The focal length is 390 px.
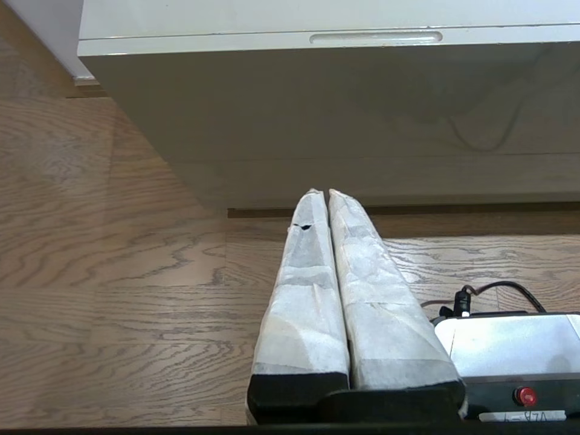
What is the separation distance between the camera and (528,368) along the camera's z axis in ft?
2.022

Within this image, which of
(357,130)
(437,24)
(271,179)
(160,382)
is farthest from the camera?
(160,382)

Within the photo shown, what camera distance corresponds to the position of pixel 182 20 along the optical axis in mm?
378

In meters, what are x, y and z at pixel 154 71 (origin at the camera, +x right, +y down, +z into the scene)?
(-0.137, -0.146, 0.395)

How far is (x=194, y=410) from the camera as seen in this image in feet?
2.791

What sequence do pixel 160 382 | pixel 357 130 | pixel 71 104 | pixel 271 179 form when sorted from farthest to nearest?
pixel 71 104 → pixel 160 382 → pixel 271 179 → pixel 357 130

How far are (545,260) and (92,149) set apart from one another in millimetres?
1158

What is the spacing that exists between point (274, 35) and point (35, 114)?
96.4 centimetres

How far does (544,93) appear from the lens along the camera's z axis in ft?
1.459

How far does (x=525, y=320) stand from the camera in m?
0.634

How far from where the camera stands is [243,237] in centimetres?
95.2

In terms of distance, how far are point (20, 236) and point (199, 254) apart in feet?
1.475

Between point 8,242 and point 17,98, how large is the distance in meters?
0.407

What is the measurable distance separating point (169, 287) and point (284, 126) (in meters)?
0.571

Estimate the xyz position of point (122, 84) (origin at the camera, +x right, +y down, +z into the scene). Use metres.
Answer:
(-0.178, -0.140, 0.415)

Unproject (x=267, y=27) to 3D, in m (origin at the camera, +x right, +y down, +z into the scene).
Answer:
(-0.022, -0.180, 0.374)

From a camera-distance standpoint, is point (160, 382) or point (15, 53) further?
point (15, 53)

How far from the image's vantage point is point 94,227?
965mm

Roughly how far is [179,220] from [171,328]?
26.0 centimetres

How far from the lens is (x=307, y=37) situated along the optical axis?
370 mm

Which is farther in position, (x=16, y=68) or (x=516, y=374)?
(x=16, y=68)

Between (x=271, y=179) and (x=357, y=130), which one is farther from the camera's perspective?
(x=271, y=179)

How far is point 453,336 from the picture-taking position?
635 mm
